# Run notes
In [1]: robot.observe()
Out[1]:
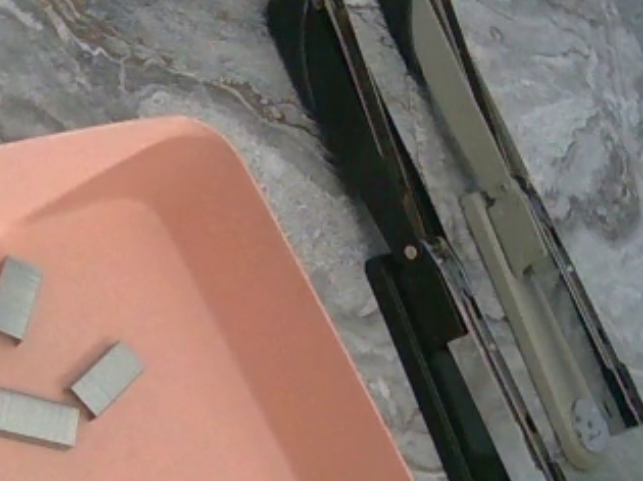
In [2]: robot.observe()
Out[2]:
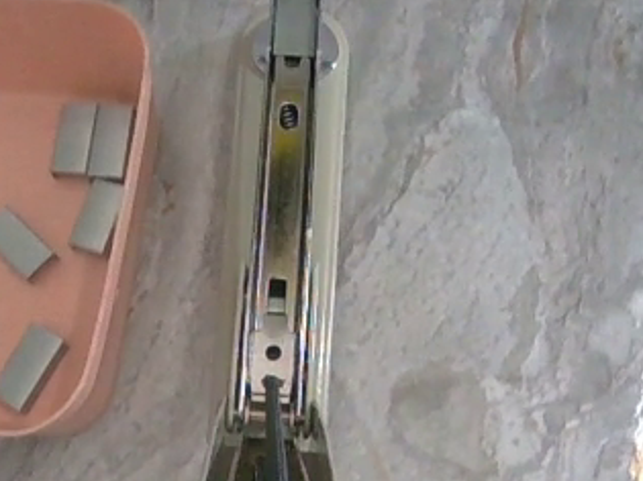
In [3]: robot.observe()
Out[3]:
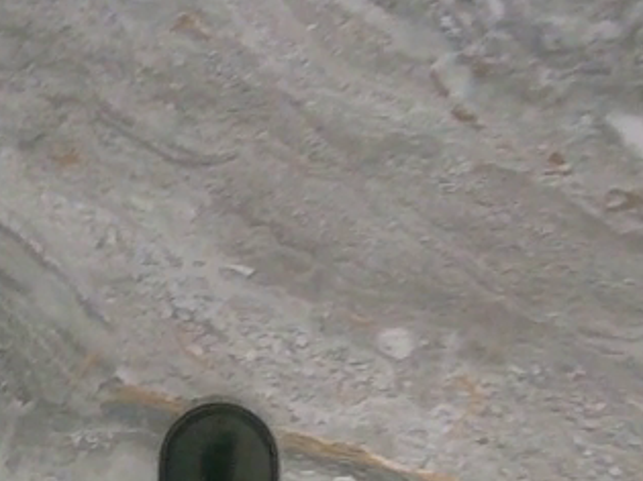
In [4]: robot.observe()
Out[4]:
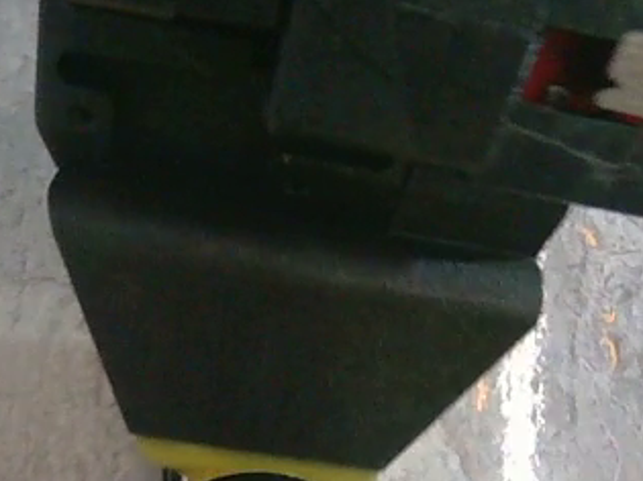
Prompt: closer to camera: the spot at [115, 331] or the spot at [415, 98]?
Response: spot at [415, 98]

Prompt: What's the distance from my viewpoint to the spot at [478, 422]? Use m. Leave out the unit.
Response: 0.18

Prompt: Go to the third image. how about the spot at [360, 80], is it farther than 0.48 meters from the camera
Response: no

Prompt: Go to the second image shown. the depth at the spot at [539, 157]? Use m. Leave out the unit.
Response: 0.26

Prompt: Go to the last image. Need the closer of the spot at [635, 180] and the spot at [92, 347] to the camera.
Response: spot at [635, 180]

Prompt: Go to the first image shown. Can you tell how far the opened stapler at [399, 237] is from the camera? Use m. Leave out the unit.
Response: 0.35

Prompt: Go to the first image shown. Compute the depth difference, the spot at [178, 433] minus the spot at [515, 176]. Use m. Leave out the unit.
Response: -0.17

